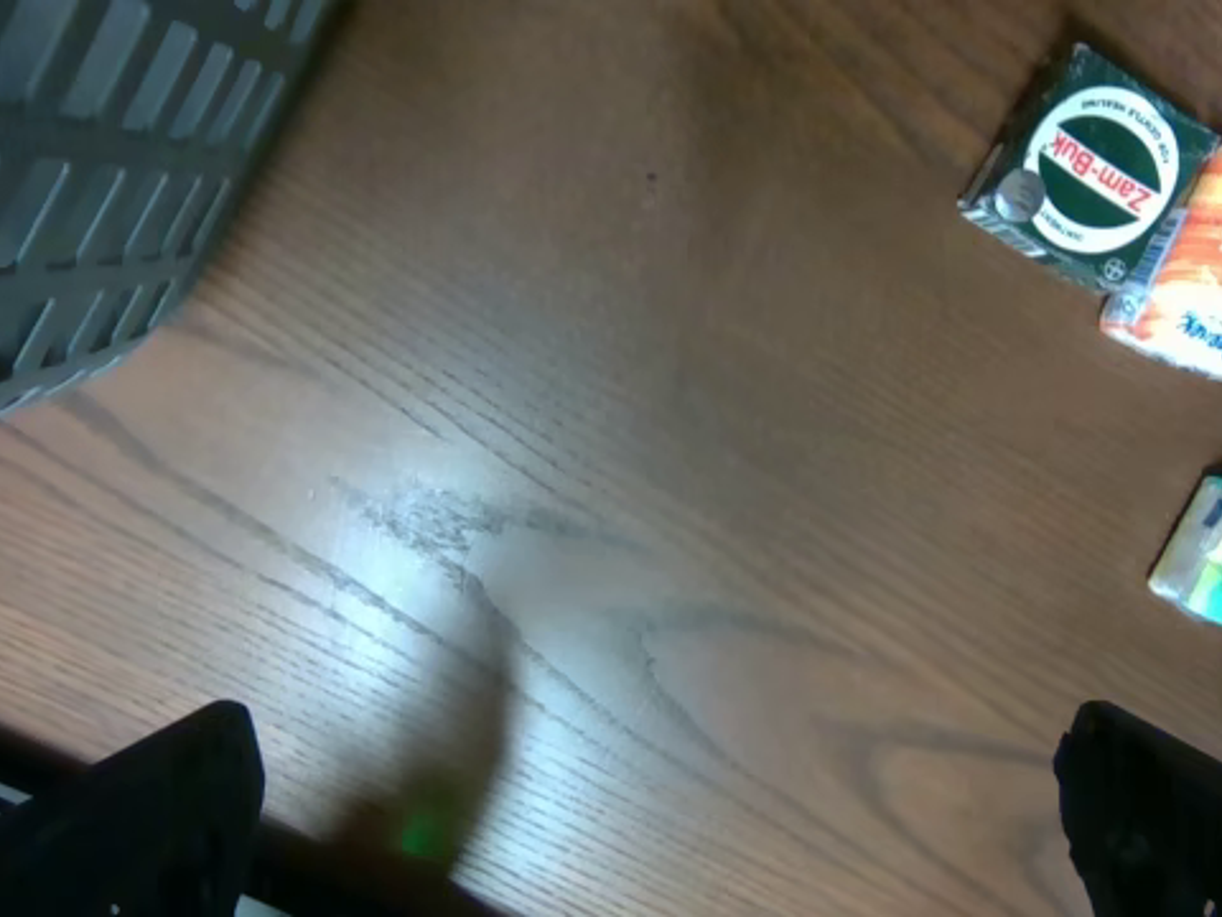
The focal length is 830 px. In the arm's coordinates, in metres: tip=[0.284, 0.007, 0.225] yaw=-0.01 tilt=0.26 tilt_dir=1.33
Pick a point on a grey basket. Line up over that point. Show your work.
Grey basket: at (54, 123)
Going straight down, the gripper lands at: (614, 424)
Error right in the picture ≈ -0.116 m
Error up in the picture ≈ 0.084 m
Picture right, in the arm's axes = (cos(yaw), sin(yaw)) = (cos(-0.01), sin(-0.01)) = (1.000, -0.010)
Picture up, in the arm's axes = (-sin(yaw), cos(yaw)) = (0.010, 1.000)
Move = error right · picture right + error up · picture up = -0.116 · (1.000, -0.010) + 0.084 · (0.010, 1.000) = (-0.115, 0.085) m
New position = tip + move = (0.284, 0.007) + (-0.115, 0.085) = (0.169, 0.092) m
Distance to move = √((-0.115)² + 0.085²) = 0.143 m
Lined up to begin with (within 0.02 m)? 0.143 ≥ 0.02, so no
